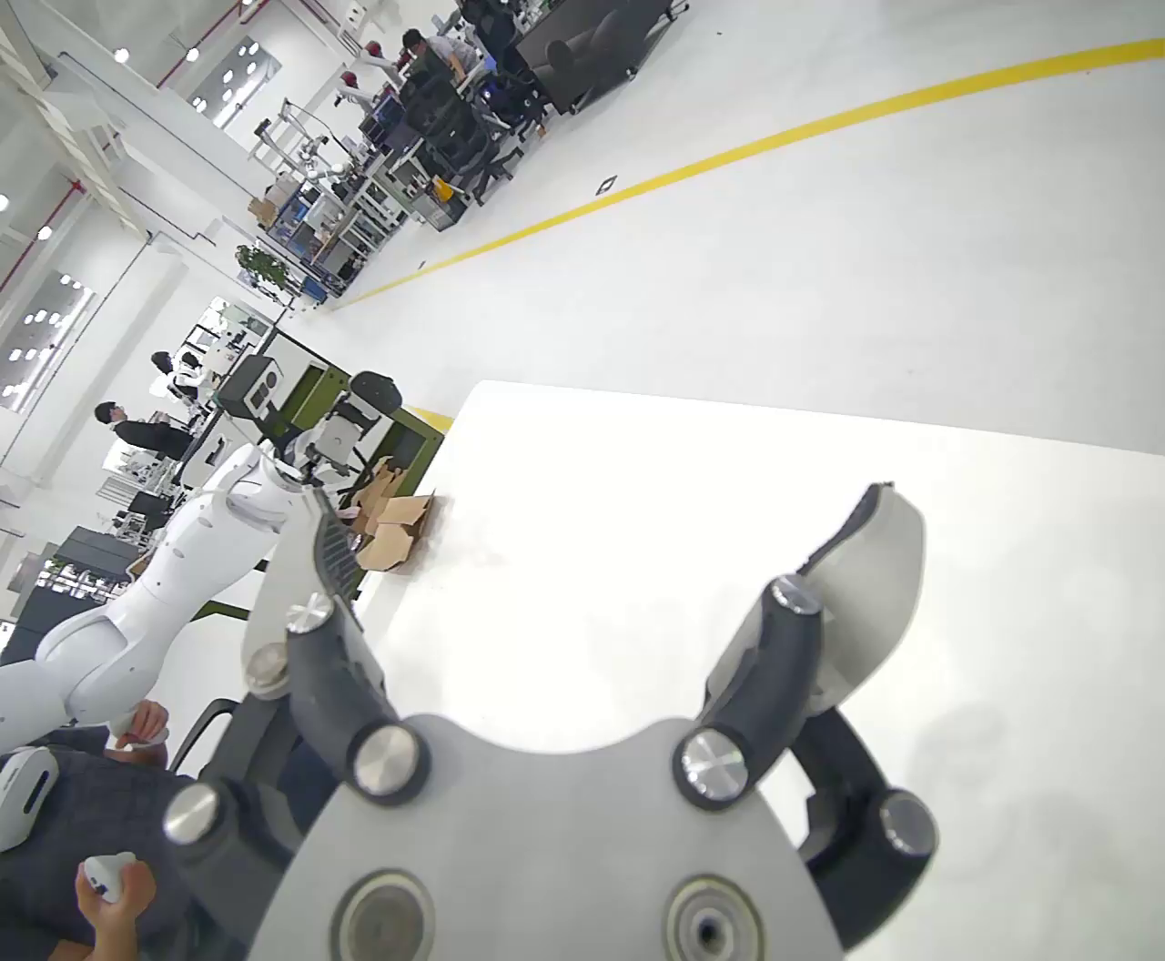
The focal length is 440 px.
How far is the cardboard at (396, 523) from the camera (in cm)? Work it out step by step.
Actual size ≈ 13.0 cm
Edges: (378, 569), (407, 496)
Size in pixels = √((407 - 378)² + (569 - 496)²) = 79 px
Distance from the camera = focal length × actual size / size in pixels = 440 × 13.0 / 79 = 72.4 cm
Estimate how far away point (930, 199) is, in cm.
111.0
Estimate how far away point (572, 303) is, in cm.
206.4
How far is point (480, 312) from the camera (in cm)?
269.4
